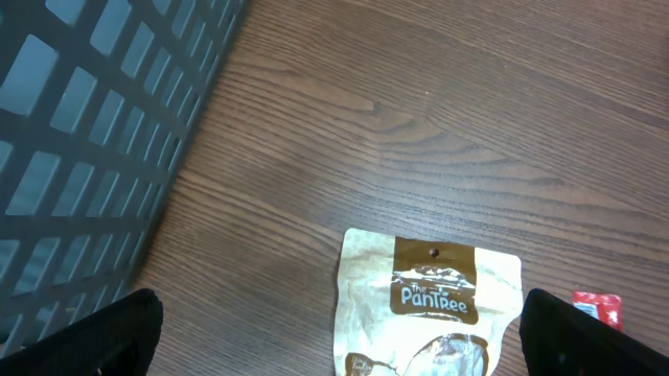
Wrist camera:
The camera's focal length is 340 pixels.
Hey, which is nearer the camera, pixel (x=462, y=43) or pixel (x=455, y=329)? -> Between pixel (x=462, y=43) and pixel (x=455, y=329), the one that comes first in depth is pixel (x=455, y=329).
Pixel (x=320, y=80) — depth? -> Pixel (x=320, y=80) is at a depth of 31.6 cm.
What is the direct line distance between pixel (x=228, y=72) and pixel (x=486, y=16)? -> From pixel (x=228, y=72) to pixel (x=486, y=16) it is 25.6 cm.
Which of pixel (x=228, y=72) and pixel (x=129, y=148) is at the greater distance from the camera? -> Between pixel (x=228, y=72) and pixel (x=129, y=148), the more distant from the lens is pixel (x=228, y=72).
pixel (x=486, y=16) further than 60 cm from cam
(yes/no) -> no
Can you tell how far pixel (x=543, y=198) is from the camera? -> From the viewpoint of this photo, pixel (x=543, y=198) is 30.8 cm away.
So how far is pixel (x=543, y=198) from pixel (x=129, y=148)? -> The straight-line distance between pixel (x=543, y=198) and pixel (x=129, y=148) is 33.1 cm.
